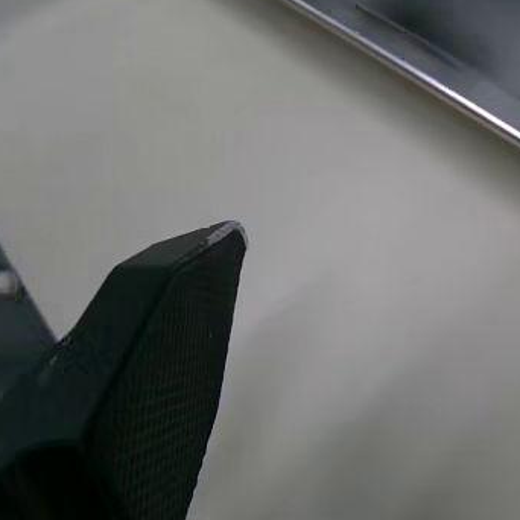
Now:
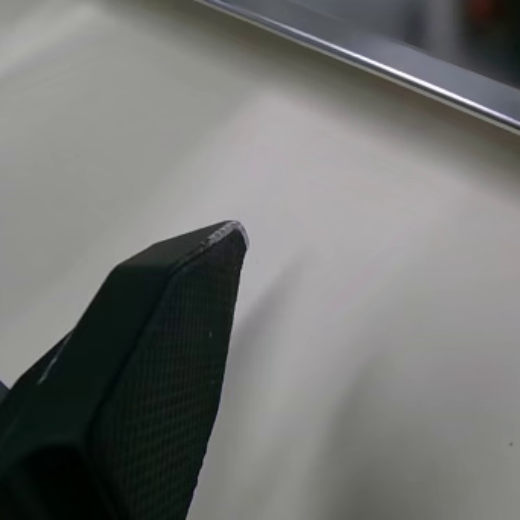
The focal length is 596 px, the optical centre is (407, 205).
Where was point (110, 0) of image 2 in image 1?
out of view
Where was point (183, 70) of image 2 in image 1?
[246, 47]
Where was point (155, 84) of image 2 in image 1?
[221, 57]
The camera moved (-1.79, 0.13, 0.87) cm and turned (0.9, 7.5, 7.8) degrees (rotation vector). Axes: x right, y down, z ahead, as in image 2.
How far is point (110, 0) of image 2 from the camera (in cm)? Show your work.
Same point in image 1: out of view, so can't triangulate
Depth ~ 22.4 cm
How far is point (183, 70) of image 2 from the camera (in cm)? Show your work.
Same point in image 1: (246, 47)
Lens distortion: small
Corrected for the turn = (246, 47) rotated by (-0.9, -7.5, -7.8) degrees = (139, 79)
Disparity in x = 139 - 183 = -44 px
Pixels from centre = 139 - 407 = -268 px
Depth = (focal length * move right - pixels from centre * move ahead) / disparity = (596 * (-1.79) - (-268) * 0.87) / (-44) = (-1066.84 - (-233.16)) / (-44) = -833.68 / (-44) = 18.9 cm
